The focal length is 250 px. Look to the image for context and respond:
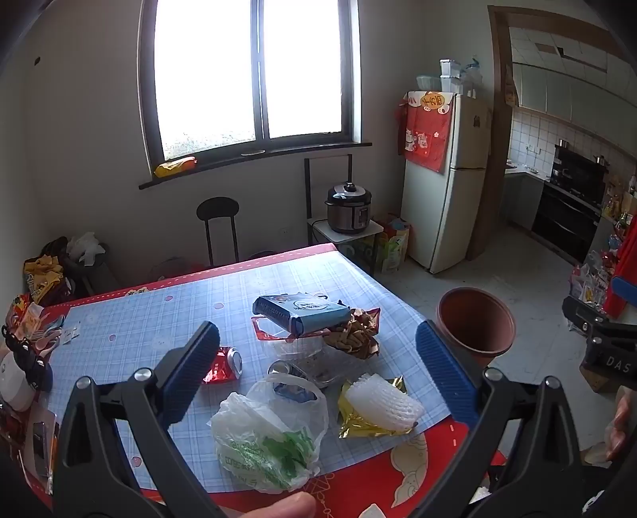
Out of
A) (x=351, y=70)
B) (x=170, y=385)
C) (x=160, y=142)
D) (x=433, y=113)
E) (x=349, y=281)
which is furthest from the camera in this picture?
(x=351, y=70)

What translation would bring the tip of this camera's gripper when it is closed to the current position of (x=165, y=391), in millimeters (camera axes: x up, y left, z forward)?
(-10, 51, -70)

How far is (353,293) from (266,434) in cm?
43.3

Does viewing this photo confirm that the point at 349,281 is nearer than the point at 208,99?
Yes

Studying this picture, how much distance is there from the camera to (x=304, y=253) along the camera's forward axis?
2.653 ft

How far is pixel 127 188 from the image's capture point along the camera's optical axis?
3.438ft

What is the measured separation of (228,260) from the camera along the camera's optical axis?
1611mm

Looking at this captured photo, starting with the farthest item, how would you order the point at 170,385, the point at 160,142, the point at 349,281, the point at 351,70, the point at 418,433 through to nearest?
the point at 351,70
the point at 160,142
the point at 349,281
the point at 418,433
the point at 170,385

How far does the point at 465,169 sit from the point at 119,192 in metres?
2.184

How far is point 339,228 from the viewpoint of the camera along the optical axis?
151.6 centimetres

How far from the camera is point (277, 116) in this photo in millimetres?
1435

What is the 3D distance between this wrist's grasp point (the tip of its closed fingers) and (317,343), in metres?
0.305

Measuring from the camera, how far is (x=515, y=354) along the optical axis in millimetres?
1103

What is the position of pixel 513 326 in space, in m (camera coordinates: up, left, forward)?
(-0.200, -0.557, 0.517)

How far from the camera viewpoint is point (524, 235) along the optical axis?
92.90 inches

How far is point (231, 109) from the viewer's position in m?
1.270

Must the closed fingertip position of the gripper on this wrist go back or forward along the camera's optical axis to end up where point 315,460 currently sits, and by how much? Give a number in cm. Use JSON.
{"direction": "forward", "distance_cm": 13.0}

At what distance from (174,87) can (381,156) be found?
1.560m

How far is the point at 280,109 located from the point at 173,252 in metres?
1.171

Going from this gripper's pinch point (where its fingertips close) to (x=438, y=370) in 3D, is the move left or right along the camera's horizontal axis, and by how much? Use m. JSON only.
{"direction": "right", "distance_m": 0.050}

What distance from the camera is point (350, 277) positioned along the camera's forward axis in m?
0.693

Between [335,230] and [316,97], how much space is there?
97.7cm

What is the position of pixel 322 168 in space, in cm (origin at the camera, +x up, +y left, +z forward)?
(60.2, -2.5, 161.8)

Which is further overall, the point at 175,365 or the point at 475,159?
the point at 475,159

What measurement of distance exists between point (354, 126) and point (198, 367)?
6.229 feet

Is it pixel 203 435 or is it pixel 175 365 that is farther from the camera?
pixel 203 435

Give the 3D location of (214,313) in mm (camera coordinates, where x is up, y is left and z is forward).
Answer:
(-150, 272, 589)
